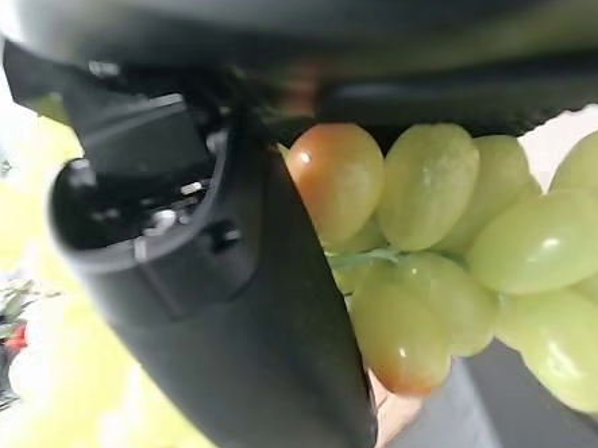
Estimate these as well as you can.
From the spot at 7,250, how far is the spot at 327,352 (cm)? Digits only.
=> 7.7
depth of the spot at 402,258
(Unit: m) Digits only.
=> 0.096
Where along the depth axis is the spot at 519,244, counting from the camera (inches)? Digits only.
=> 3.4
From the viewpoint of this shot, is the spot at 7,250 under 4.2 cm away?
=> No.
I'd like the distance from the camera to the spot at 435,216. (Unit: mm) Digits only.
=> 90
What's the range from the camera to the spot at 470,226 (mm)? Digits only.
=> 99
